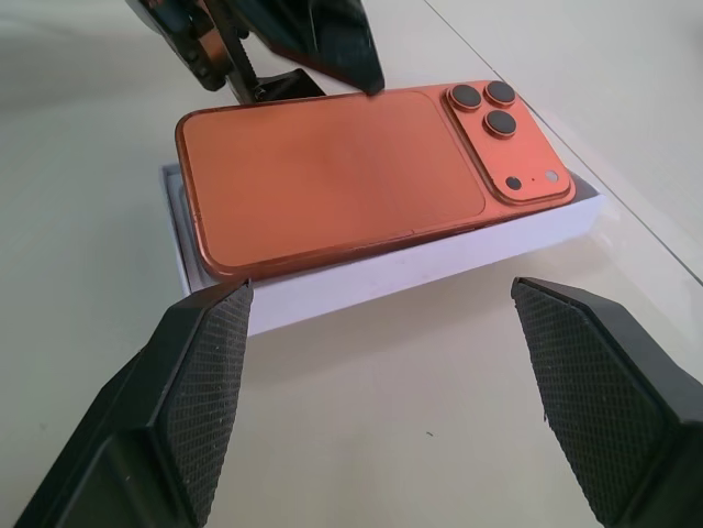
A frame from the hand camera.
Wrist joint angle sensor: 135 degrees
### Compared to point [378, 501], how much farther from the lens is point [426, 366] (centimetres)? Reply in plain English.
Estimated 2.8 cm.

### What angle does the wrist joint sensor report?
135 degrees

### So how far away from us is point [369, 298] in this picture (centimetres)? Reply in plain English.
15.6 cm, roughly.

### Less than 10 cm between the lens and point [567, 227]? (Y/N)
N

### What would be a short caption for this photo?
Robot grippers around a boxed orange smartphone

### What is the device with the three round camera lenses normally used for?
Calls, messaging and taking photos

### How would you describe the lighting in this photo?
The lighting is soft and fairly even, with only faint shadows on the pale surface.

